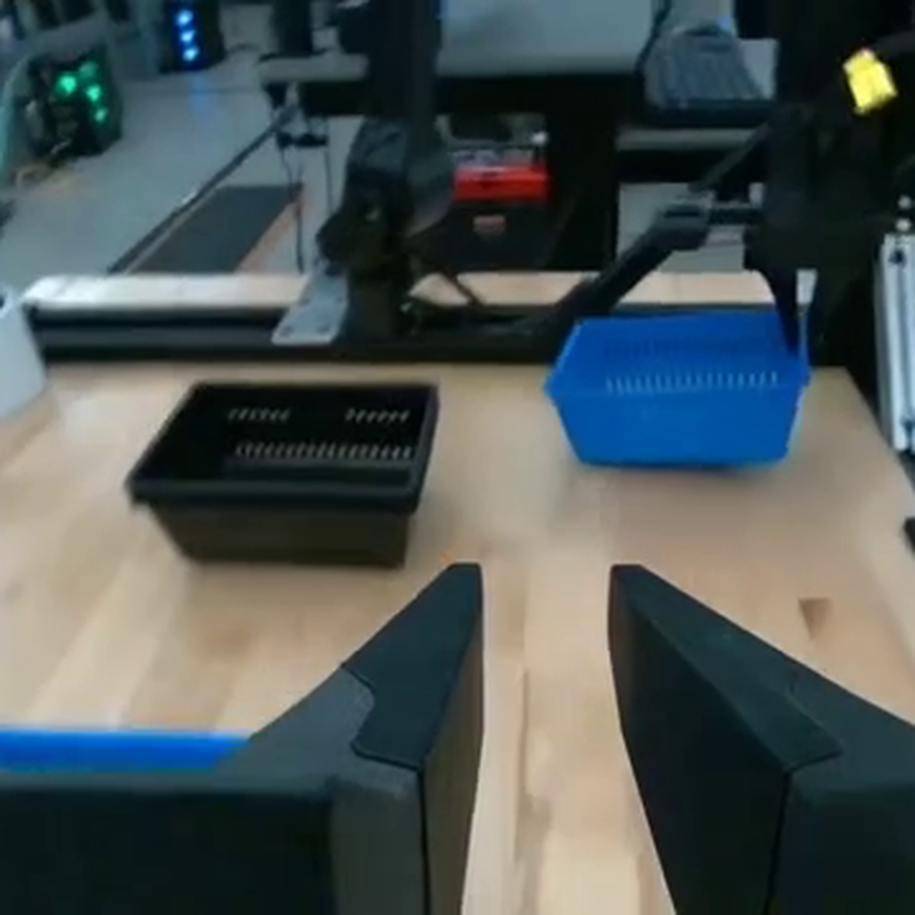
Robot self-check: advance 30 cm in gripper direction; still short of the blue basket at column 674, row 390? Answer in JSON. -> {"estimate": true}
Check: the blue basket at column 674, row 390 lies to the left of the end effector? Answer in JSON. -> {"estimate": false}
